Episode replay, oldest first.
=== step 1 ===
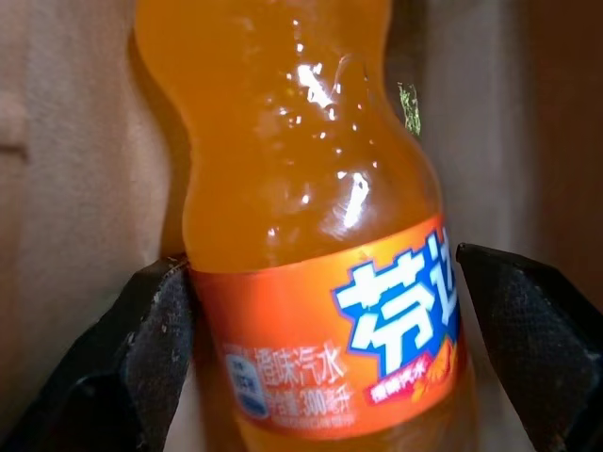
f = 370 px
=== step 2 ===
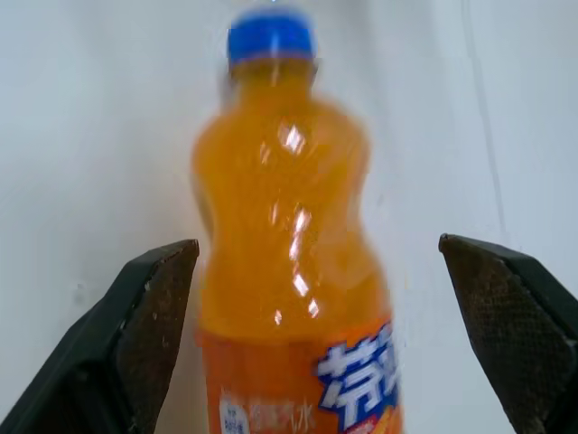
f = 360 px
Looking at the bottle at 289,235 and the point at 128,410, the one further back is the bottle at 289,235.
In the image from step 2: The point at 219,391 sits 9.8 cm from the camera.
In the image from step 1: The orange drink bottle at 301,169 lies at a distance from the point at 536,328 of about 5.4 cm.
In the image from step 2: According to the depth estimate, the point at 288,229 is 10.1 cm from the camera.
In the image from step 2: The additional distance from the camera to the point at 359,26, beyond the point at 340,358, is 7.9 cm.
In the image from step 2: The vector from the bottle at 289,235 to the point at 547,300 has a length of 6.0 cm.
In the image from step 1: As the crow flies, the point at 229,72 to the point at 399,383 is 7.0 cm.
